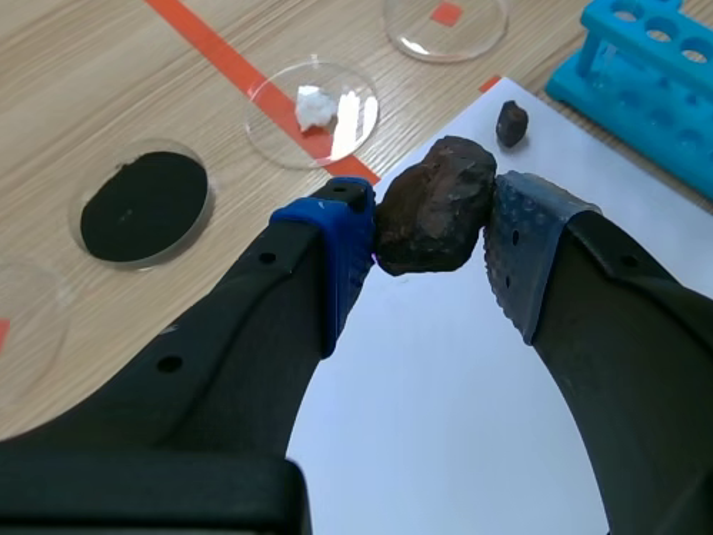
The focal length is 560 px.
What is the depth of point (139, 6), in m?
0.439
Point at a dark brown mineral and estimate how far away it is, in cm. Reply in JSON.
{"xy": [513, 119], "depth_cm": 33.8}
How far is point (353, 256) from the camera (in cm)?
12.8
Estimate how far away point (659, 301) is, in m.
0.086
